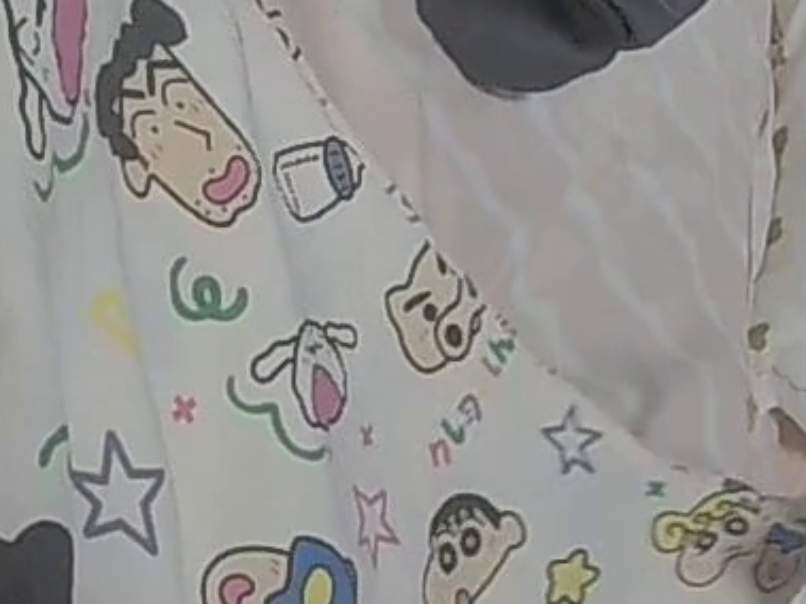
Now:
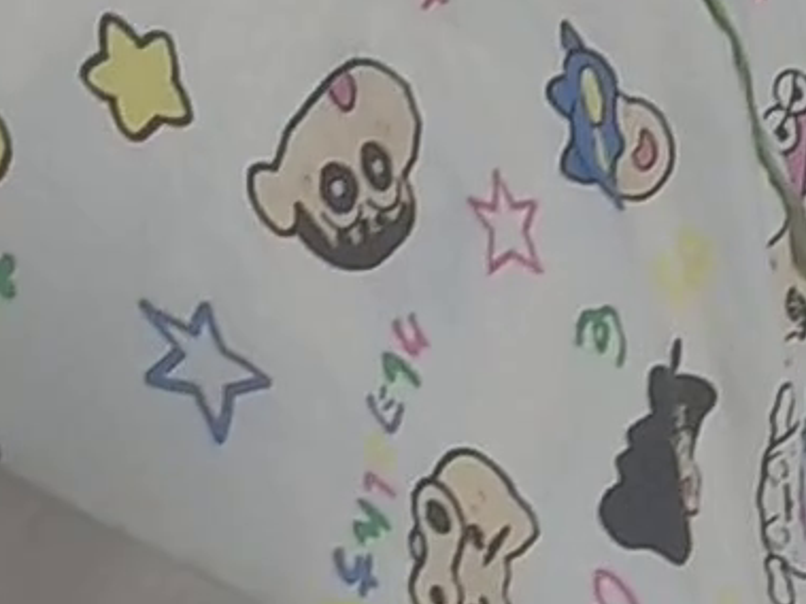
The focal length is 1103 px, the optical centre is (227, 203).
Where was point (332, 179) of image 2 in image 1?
out of view
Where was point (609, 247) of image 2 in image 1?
out of view
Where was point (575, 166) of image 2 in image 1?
out of view
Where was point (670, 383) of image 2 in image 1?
out of view
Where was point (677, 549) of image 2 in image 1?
out of view
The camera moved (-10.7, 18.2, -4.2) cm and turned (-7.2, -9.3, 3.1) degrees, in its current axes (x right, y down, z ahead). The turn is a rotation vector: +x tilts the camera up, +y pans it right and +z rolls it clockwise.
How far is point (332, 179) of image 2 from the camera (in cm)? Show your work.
In image 1: out of view, so can't triangulate
Estimated depth ~ 21.2 cm
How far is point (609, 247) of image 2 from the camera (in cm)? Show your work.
In image 1: out of view, so can't triangulate
Estimated depth ~ 26.3 cm
